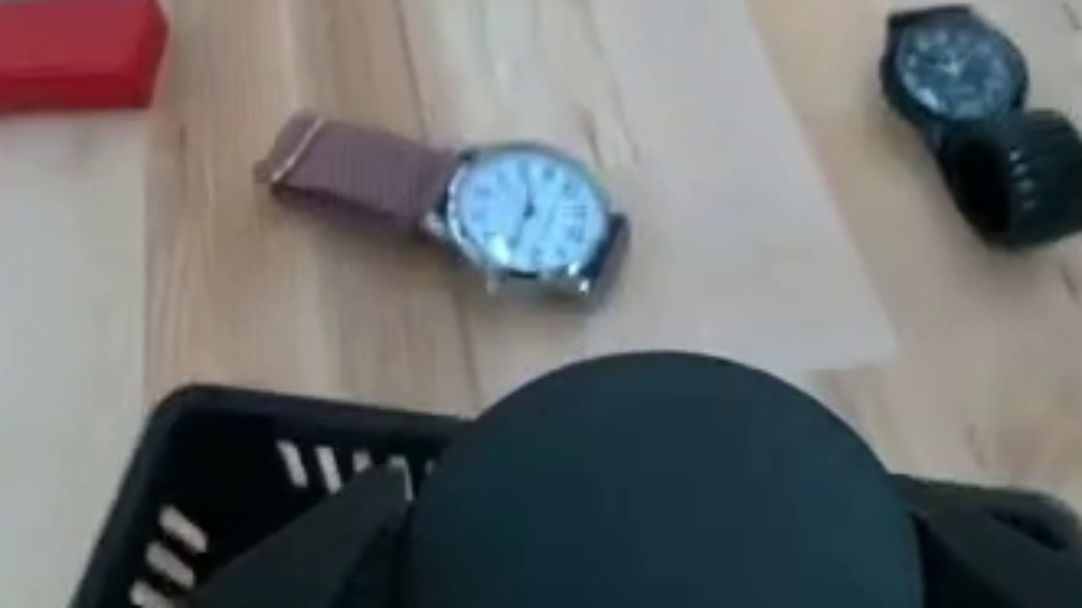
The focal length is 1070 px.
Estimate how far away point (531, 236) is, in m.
0.249
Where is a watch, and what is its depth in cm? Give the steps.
Location: (505, 201)
Edges: (261, 181), (630, 233)
Apparent size = sqrt((630 - 261)^2 + (233 - 181)^2) = 373 px
True size ≈ 9.3 cm
Distance = focal length * true size / apparent size = 1070 * 9.3 / 373 = 26.7 cm
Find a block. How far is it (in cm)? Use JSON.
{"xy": [31, 53], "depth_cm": 29.6}
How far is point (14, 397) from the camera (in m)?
0.254
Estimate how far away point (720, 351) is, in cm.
24.8
